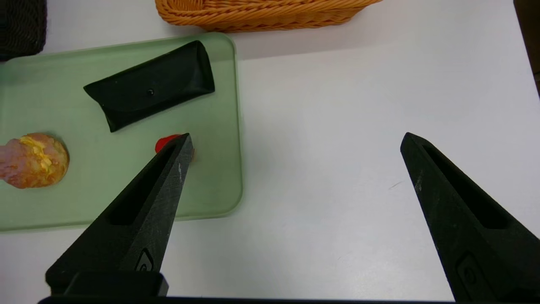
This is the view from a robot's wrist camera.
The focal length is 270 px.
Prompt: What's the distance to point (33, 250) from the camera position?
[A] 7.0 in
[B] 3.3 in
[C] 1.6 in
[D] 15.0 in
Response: [D]

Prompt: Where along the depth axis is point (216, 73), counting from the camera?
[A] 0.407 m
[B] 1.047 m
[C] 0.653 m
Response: [A]

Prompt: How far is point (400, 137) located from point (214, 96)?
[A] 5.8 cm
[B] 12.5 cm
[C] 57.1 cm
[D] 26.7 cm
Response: [D]

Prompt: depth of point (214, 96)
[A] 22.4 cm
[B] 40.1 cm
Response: [B]

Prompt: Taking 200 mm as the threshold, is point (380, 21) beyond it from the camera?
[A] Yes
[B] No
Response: [A]

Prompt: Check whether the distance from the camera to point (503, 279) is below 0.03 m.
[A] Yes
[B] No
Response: [B]

